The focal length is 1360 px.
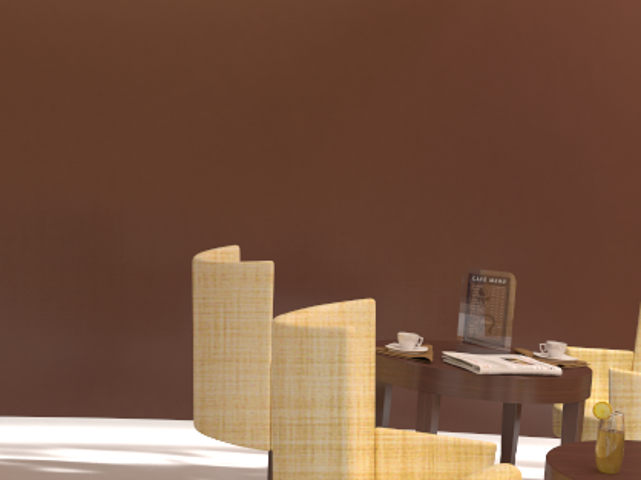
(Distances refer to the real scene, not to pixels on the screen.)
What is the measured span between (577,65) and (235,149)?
1.80m

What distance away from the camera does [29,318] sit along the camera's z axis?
620cm

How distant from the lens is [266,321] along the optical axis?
4.78 metres

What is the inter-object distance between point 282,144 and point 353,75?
490 millimetres

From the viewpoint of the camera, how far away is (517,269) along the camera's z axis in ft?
22.6

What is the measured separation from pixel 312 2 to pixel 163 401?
204cm

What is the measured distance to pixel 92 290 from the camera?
20.7 feet

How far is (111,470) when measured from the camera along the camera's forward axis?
229 inches

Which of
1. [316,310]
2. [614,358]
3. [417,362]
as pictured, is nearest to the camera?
[316,310]

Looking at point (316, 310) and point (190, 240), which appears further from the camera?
point (190, 240)

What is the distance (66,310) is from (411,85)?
6.56ft

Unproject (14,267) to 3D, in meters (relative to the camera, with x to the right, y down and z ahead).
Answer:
(-1.39, 0.12, 6.15)

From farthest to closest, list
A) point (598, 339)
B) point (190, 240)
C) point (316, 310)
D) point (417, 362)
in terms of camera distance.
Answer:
point (598, 339), point (190, 240), point (417, 362), point (316, 310)

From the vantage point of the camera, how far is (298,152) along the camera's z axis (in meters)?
6.58

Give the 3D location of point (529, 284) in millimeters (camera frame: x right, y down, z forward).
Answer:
(1046, 218, 6902)

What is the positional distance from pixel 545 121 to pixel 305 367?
4014 mm

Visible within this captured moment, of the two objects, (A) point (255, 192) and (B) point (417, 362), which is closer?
(B) point (417, 362)

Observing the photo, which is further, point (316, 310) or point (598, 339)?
point (598, 339)

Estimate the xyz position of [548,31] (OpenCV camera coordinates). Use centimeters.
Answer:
(114, -105, 683)

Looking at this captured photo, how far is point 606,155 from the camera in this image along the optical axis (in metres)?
6.93

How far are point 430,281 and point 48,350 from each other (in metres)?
1.90

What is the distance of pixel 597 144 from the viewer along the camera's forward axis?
6918 mm

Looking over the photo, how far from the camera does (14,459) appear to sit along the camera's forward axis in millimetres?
5843
